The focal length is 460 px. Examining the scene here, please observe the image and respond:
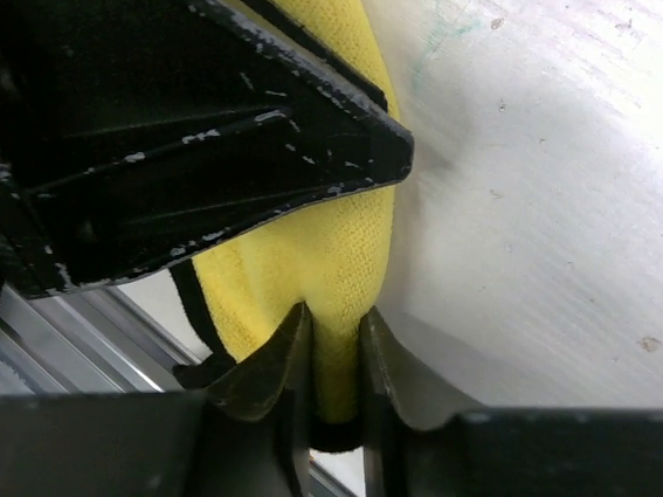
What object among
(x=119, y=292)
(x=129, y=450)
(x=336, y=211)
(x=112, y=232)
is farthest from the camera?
(x=119, y=292)

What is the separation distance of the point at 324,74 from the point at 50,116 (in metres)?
0.048

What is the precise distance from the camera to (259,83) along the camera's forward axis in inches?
3.34

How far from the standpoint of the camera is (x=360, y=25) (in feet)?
0.405

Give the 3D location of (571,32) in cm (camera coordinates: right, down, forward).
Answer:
(5.9, -5.3, 11.2)

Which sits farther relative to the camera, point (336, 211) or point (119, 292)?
point (119, 292)

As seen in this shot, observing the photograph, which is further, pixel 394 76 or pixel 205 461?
pixel 394 76

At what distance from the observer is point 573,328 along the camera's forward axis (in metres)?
0.128

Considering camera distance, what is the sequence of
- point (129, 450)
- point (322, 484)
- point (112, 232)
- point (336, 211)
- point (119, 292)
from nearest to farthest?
point (129, 450), point (112, 232), point (336, 211), point (322, 484), point (119, 292)

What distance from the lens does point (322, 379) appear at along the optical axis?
0.434ft

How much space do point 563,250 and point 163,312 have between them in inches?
6.06

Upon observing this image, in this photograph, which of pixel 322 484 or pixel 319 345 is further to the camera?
pixel 322 484

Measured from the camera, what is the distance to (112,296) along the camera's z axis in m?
0.208

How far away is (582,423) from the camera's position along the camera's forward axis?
0.032 m

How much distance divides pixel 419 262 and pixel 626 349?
62mm

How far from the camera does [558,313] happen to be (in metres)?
0.129

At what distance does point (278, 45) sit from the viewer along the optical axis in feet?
0.271

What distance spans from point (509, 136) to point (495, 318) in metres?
0.053

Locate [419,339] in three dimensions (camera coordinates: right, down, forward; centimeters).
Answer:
(2.9, 3.0, 14.9)

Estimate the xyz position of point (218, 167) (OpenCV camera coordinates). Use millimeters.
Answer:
(-23, -16, 93)

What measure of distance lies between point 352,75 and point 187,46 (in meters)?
0.052

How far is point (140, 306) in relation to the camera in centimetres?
20.0
